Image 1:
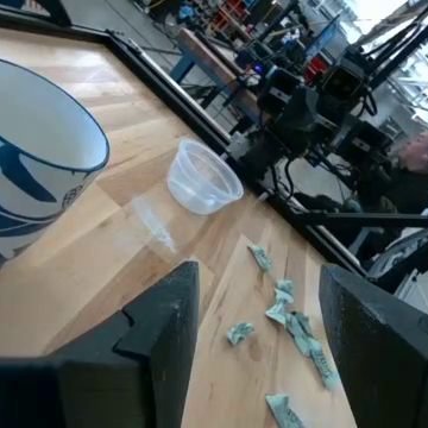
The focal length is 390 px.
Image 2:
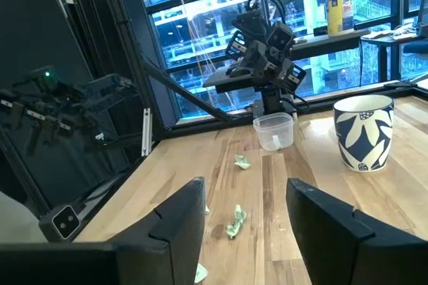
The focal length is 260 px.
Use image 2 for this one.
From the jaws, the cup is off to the right as seen in the photo.
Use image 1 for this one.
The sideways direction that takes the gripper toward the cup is left.
